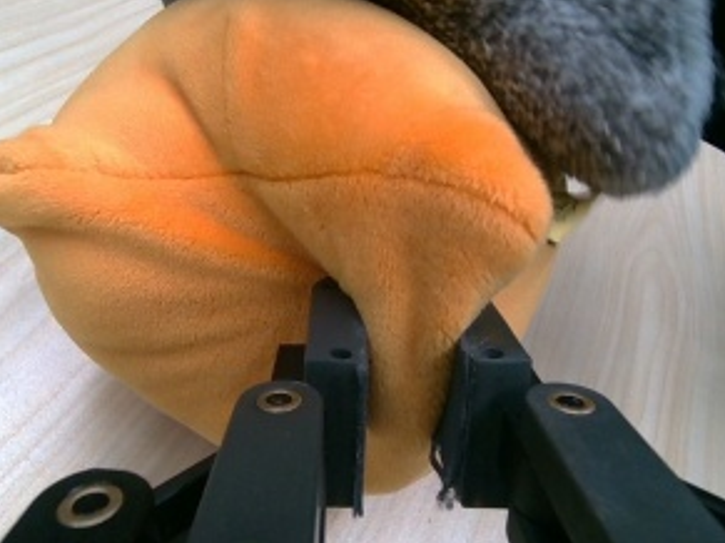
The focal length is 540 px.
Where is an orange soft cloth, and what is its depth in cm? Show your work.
Position in the image: (282, 148)
Edges: (65, 106), (473, 315)
Apparent size = sqrt((473 - 65)**2 + (315 - 106)**2) = 458 px
Actual size ~ 7.9 cm
Distance = focal length * actual size / apparent size = 540 * 7.9 / 458 = 9.3 cm
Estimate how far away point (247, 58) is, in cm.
8.6
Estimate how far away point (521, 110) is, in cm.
9.0
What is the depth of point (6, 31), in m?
0.25
